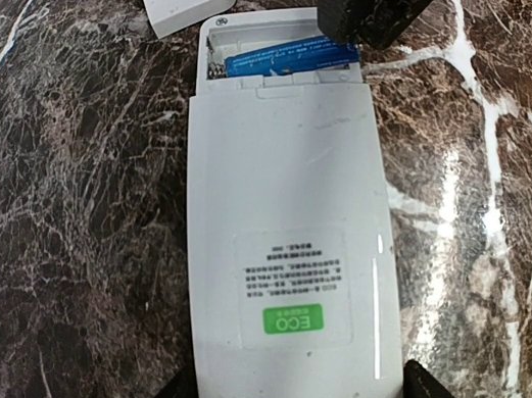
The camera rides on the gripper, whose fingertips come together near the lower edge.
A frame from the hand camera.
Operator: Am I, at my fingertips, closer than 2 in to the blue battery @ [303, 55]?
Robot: no
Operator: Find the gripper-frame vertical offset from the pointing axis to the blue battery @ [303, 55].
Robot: up: 3.4 in
